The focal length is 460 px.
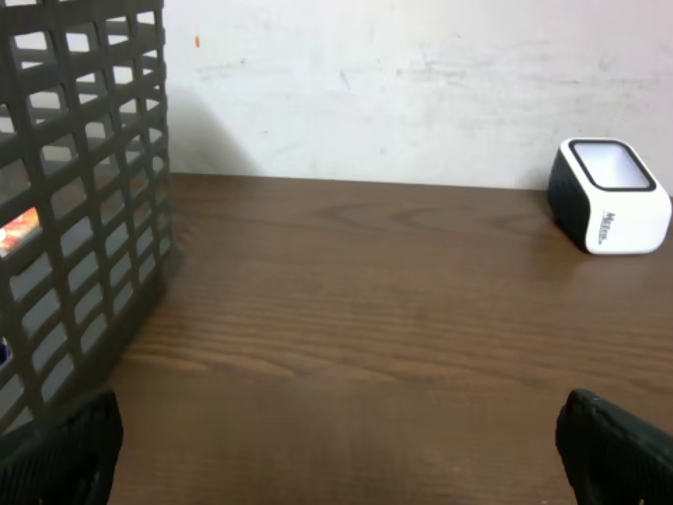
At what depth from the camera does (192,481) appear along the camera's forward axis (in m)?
0.257

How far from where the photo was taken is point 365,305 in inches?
15.58

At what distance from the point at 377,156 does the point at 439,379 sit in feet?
1.159

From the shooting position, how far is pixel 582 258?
1.530 feet

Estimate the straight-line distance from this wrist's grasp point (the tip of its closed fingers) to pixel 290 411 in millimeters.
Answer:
218

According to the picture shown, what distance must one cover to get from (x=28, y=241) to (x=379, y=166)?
463 millimetres

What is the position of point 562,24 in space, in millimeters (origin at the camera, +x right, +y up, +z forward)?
(255, 257, 508)

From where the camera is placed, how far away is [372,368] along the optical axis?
0.333 m

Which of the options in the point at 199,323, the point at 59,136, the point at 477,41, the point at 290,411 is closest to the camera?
the point at 59,136

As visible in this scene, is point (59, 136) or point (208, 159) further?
point (208, 159)

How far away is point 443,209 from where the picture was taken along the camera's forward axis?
55.7 centimetres

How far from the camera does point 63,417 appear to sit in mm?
77

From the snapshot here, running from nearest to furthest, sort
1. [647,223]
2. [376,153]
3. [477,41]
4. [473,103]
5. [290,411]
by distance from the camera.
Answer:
[290,411] → [647,223] → [477,41] → [473,103] → [376,153]

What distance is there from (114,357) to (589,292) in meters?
0.408

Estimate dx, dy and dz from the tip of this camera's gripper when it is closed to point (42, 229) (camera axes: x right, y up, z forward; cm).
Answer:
(-13.9, 4.5, 12.0)

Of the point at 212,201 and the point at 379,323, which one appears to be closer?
the point at 379,323

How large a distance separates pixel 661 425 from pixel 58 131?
39.4 cm

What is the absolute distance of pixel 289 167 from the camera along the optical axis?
618 millimetres

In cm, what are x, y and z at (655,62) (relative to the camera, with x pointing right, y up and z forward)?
(37.2, 22.1, 52.3)

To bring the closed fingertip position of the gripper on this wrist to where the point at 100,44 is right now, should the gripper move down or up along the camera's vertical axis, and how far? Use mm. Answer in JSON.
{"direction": "up", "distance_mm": 144}

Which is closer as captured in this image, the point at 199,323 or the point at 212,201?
the point at 199,323

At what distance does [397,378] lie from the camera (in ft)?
1.069

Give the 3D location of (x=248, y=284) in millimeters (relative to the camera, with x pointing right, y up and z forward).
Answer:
(-80, -29, 419)

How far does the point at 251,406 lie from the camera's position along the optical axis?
30.3 centimetres

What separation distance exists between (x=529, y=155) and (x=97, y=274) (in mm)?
525

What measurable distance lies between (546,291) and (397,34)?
0.329m

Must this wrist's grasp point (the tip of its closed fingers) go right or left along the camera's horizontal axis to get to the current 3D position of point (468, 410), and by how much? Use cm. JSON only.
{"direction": "right", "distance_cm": 8.9}
